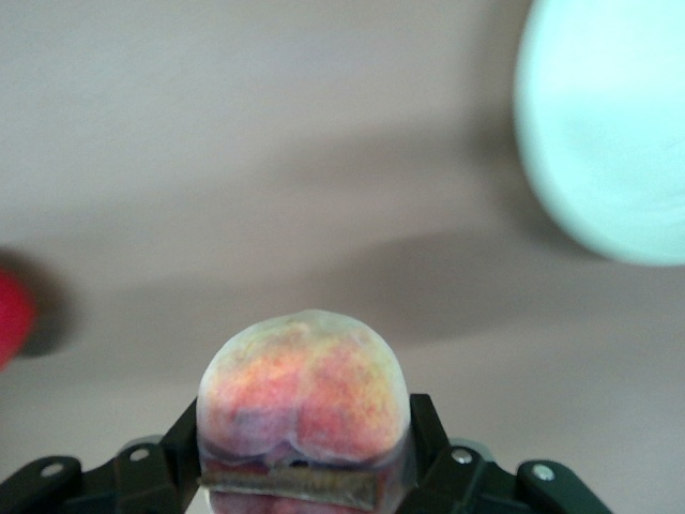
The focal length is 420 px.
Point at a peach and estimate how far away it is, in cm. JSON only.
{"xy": [305, 388], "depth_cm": 11.2}
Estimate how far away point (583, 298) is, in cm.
29.1
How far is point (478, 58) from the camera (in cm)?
23.2
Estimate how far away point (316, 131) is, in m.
0.243
